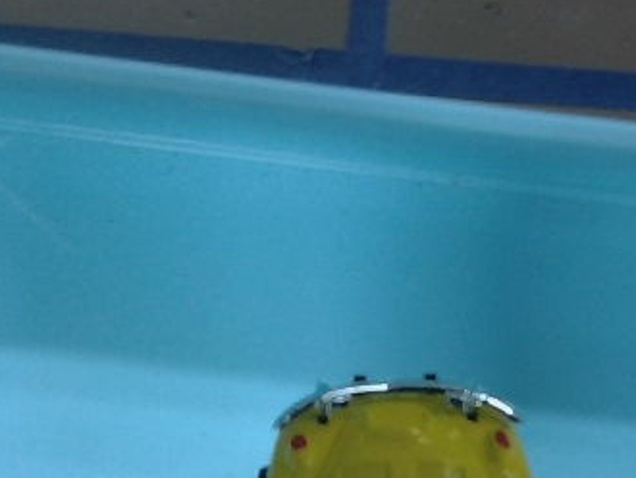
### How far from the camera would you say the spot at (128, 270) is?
23.8 centimeters

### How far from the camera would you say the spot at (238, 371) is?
23.9 centimeters

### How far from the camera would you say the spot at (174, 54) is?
23.7 centimeters

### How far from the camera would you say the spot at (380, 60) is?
23.6 centimeters

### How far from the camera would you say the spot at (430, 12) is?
23.6 centimeters

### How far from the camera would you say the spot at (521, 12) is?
23.5 centimeters

